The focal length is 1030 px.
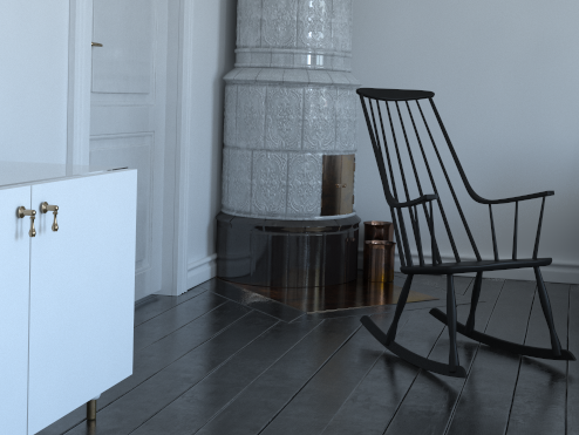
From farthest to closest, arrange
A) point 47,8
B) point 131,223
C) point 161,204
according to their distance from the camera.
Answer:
point 161,204 > point 47,8 > point 131,223

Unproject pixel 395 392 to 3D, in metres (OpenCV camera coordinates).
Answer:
(0.35, 0.57, 3.42)

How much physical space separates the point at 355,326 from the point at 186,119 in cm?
131

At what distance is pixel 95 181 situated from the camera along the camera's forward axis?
284 centimetres

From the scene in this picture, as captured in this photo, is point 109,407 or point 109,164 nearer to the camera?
point 109,407

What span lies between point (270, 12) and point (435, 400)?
248cm

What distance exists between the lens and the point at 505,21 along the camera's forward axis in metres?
5.43

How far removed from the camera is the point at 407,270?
12.5ft

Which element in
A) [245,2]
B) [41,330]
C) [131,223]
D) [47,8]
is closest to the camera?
[41,330]

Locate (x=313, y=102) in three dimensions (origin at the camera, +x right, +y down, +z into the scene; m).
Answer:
(0.12, -0.57, 5.13)

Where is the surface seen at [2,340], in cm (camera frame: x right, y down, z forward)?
(-65, 28, 245)

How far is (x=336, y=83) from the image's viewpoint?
203 inches

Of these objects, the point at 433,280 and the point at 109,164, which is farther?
the point at 433,280

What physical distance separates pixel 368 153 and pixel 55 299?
128 inches

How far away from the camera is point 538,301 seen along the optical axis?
497 cm

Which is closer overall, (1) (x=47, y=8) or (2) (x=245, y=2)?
(1) (x=47, y=8)

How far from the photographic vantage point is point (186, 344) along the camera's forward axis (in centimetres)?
403

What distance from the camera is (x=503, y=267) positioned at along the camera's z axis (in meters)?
3.64

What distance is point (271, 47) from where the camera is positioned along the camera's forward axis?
5157 mm

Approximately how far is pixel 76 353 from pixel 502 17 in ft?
11.3

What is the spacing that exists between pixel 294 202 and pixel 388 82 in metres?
0.96

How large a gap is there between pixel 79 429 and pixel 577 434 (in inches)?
56.5

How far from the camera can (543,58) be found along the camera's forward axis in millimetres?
5399
